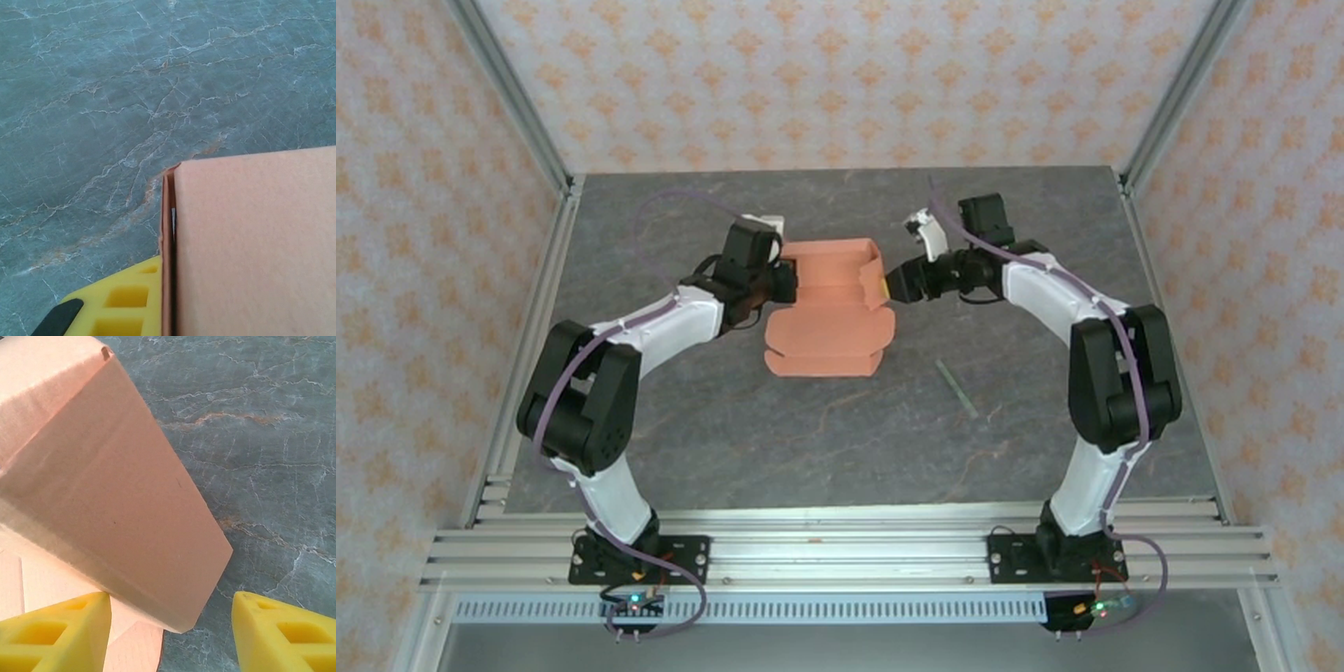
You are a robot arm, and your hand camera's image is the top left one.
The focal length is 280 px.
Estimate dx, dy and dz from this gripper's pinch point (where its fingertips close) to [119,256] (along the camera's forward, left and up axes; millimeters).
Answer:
(92, 36, -25)

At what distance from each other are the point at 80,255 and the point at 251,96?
19.6 cm

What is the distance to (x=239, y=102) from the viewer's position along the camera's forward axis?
0.25 metres

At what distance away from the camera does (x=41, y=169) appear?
0.20 m

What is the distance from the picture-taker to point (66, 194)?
19.4 centimetres

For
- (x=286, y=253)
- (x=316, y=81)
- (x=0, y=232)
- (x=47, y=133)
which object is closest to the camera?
(x=286, y=253)

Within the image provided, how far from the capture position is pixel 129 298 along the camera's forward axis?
0.07m

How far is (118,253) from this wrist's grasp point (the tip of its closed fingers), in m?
0.10

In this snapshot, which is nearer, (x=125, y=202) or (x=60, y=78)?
(x=125, y=202)

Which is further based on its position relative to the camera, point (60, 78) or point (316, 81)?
point (316, 81)

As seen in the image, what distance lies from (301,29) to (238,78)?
0.369 ft

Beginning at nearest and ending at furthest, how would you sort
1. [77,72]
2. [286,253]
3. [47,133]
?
[286,253], [47,133], [77,72]

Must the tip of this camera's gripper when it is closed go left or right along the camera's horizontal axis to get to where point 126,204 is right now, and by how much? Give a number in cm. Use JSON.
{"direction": "left", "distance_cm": 3.4}

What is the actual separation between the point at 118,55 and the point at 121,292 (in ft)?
0.72

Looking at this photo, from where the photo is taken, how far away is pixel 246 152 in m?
0.23

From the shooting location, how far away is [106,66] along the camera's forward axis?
23.8cm

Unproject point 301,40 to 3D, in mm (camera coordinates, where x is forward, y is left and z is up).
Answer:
(292, -144, 138)

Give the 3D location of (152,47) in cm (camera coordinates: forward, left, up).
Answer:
(25.3, 1.4, 11.0)

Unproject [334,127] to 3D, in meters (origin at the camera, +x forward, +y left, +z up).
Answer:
(0.257, -0.160, 0.039)

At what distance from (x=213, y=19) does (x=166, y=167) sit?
0.567 feet

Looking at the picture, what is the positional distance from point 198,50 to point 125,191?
0.507 ft

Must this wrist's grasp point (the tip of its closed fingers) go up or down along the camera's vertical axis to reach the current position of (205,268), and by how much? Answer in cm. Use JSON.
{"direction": "up", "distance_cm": 1.7}

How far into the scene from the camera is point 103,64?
238mm

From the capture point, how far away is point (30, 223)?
0.602 feet

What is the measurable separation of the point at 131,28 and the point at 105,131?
111 mm

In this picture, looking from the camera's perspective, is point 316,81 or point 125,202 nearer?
point 125,202

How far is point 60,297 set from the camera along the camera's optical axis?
17.1 cm
